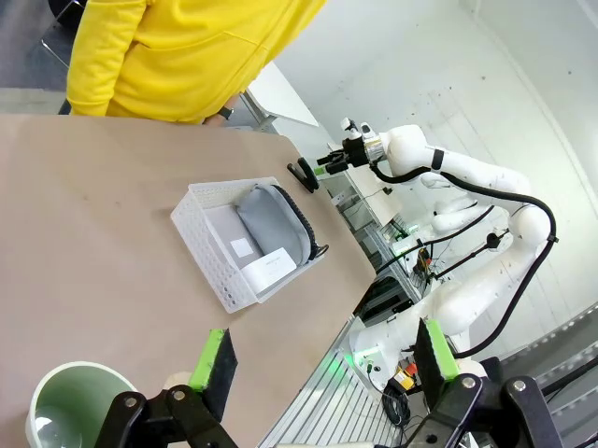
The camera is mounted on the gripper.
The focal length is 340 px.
For the log: distance between the basket at column 233, row 270 and the cup at column 70, row 407? In feet, please. Digits only.
Answer:
1.0
For the log: distance between the spot at pixel column 332, row 87 and the spot at pixel column 450, row 132? In feet, please. Digits only.
Answer:
4.4
For the log: distance between the spot at pixel column 70, row 414 and the spot at pixel column 545, row 268? In feet, please. Digits only.
Answer:
12.4
For the log: distance between the spot at pixel column 242, row 202 and the spot at pixel column 321, row 74? In feet, please. Digits only.
Answer:
9.4
